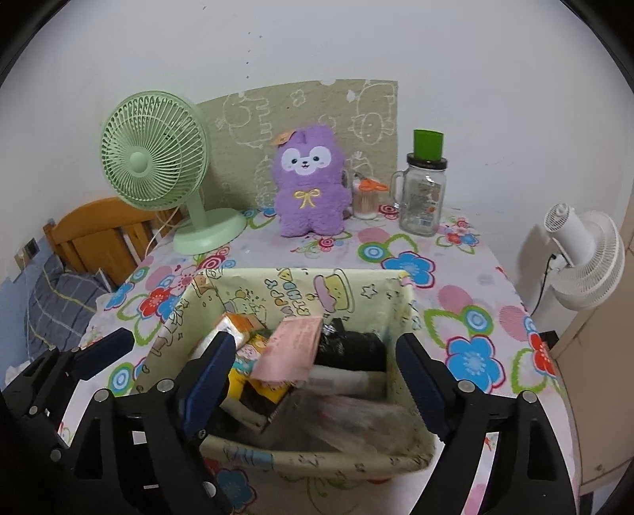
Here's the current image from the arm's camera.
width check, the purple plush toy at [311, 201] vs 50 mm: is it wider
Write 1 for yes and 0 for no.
1
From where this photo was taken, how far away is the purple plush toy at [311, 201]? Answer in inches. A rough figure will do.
16
